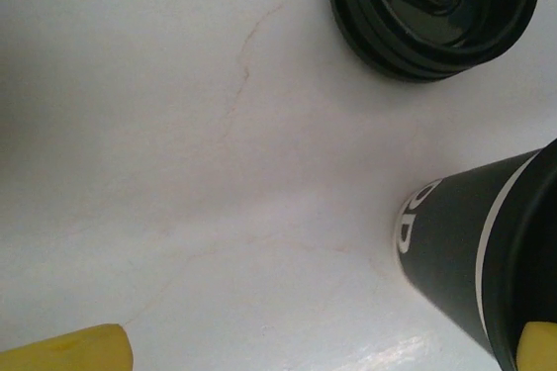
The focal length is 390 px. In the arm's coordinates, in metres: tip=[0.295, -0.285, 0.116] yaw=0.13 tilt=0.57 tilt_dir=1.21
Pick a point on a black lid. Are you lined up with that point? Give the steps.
Black lid: at (420, 21)
Spot straight below the gripper: (264, 283)
Error right in the picture ≈ 0.068 m
Error up in the picture ≈ 0.121 m
Picture right, in the arm's axes = (cos(yaw), sin(yaw)) = (cos(0.13), sin(0.13)) = (0.992, 0.130)
Picture up, in the arm's axes = (-sin(yaw), cos(yaw)) = (-0.130, 0.992)
Move = error right * picture right + error up * picture up = 0.068 * (0.992, 0.130) + 0.121 * (-0.130, 0.992) = (0.052, 0.129) m
Target = tip + move = (0.295, -0.285) + (0.052, 0.129) = (0.347, -0.156) m
Length of the move = sqrt(0.052^2 + 0.129^2) = 0.139 m
Lined up (within 0.02 m)? 0.139 >= 0.02, so no
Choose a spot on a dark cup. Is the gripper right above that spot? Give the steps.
Dark cup: at (515, 241)
Spot straight below the gripper: (264, 283)
Error right in the picture ≈ 0.050 m
Error up in the picture ≈ 0.024 m
Picture right, in the arm's axes = (cos(yaw), sin(yaw)) = (cos(0.13), sin(0.13)) = (0.992, 0.130)
Picture up, in the arm's axes = (-sin(yaw), cos(yaw)) = (-0.130, 0.992)
Move = error right * picture right + error up * picture up = 0.050 * (0.992, 0.130) + 0.024 * (-0.130, 0.992) = (0.046, 0.030) m
Target = tip + move = (0.295, -0.285) + (0.046, 0.030) = (0.341, -0.255) m
Length of the move = sqrt(0.046^2 + 0.030^2) = 0.055 m
Lined up (within 0.02 m)? 0.055 >= 0.02, so no
